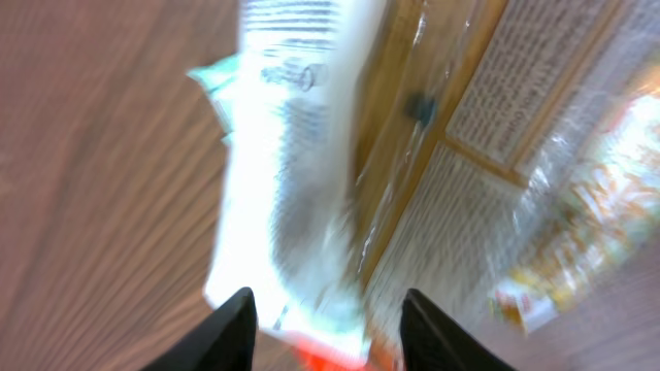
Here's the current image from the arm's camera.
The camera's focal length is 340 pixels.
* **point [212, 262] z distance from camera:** 21.3 centimetres.
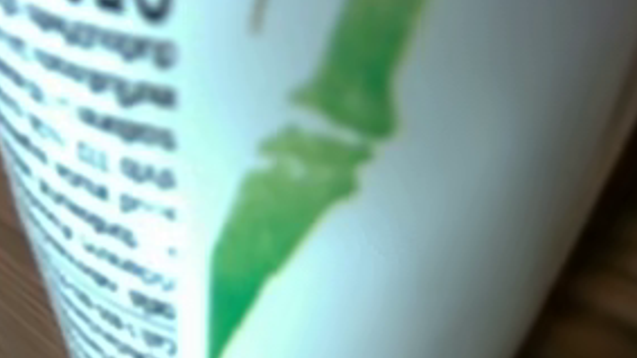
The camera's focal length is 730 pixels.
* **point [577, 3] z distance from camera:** 4.9 centimetres.
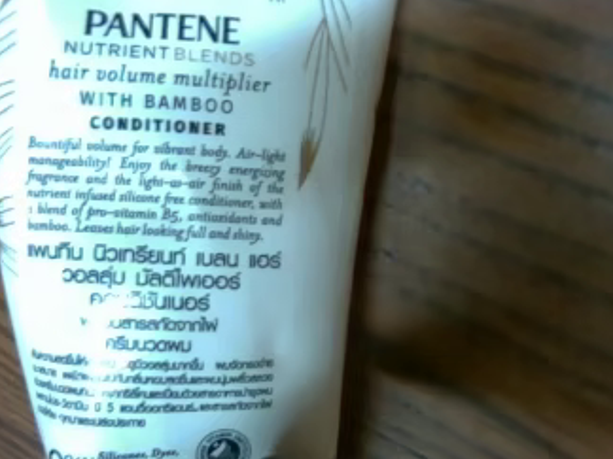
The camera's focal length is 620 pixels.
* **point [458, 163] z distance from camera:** 10.7 centimetres.
